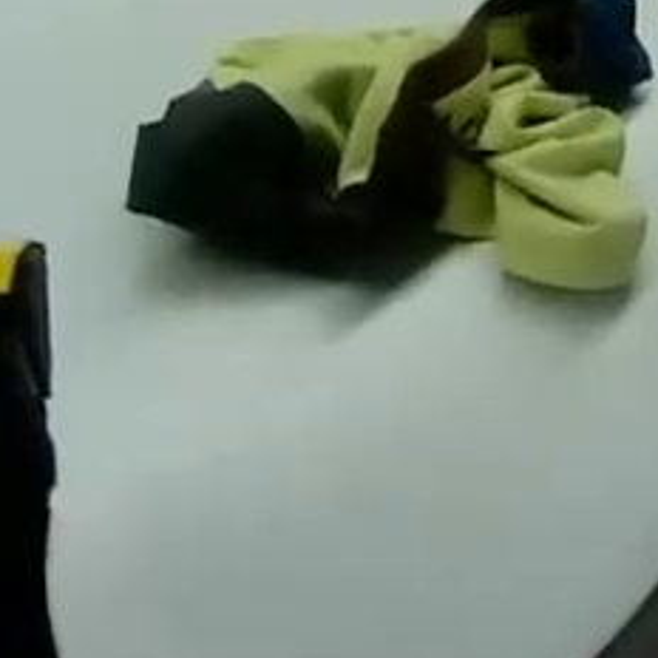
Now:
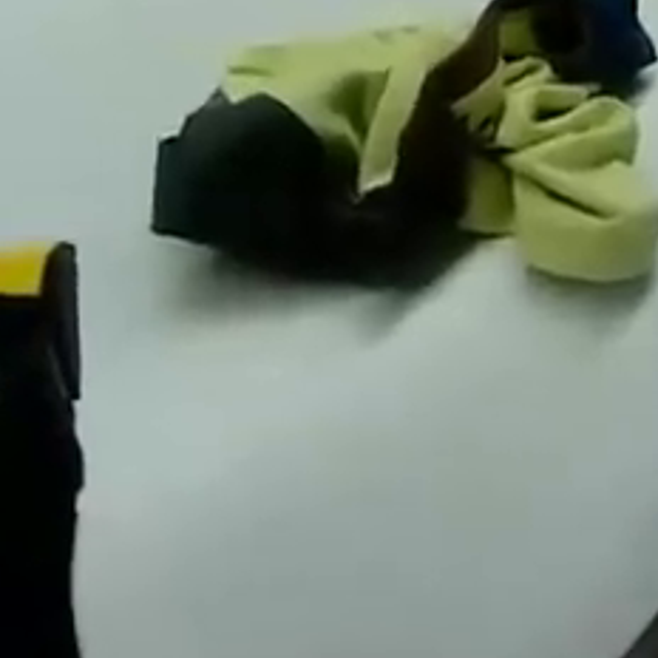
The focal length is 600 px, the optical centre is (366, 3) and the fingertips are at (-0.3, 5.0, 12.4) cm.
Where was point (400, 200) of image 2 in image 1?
[375, 196]
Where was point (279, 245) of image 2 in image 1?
[258, 234]
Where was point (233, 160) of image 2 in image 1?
[216, 145]
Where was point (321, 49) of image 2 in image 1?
[313, 46]
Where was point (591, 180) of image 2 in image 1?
[574, 187]
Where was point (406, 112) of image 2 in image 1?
[386, 107]
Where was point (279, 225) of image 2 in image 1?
[260, 214]
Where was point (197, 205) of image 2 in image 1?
[176, 188]
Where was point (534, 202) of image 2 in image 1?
[516, 207]
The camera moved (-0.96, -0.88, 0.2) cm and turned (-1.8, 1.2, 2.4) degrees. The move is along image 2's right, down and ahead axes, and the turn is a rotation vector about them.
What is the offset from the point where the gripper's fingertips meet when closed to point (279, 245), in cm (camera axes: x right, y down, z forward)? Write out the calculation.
Match in image 1: (258, 234)
Lens distortion: large, but it has little effect on this depth
Without the rotation = (258, 234) rotated by (1.8, -1.2, -2.4) degrees = (256, 218)
Parallax in y = 218 - 245 = -27 px
Pixels from centre = 218 - 3 = 215 px
Depth = (focal length * move down - pixels from centre * move ahead) / parallax = (600 * (-0.88) - 215 * 0.2) / (-27) = (-528 - 43) / (-27) = -571 / (-27) = 21.1 cm
Right of the camera ≈ -3.3 cm
Down from the camera ≈ 9.1 cm
Offset = (right, down, depth) - fingertips = (-3.3, 9.1, 21.1) - (-0.3, 5.0, 12.4) = (-3.0, 4.1, 8.7) cm
Is that point where the fingertips would close? no
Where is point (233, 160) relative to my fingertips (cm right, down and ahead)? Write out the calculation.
Match in image 1: (216, 145)
Lens distortion: small
Without the rotation = (216, 145) rotated by (1.8, -1.2, -2.4) degrees = (209, 132)
Parallax in y = 132 - 160 = -28 px
Pixels from centre = 132 - 3 = 129 px
Depth = (focal length * move down - pixels from centre * move ahead) / parallax = (600 * (-0.88) - 129 * 0.2) / (-28) = (-528 - 25.8) / (-28) = -553.8 / (-28) = 19.8 cm
Right of the camera ≈ -4.6 cm
Down from the camera ≈ 5.4 cm
Offset = (right, down, depth) - fingertips = (-4.6, 5.4, 19.8) - (-0.3, 5.0, 12.4) = (-4.3, 0.4, 7.4) cm
Is that point where the fingertips would close? no
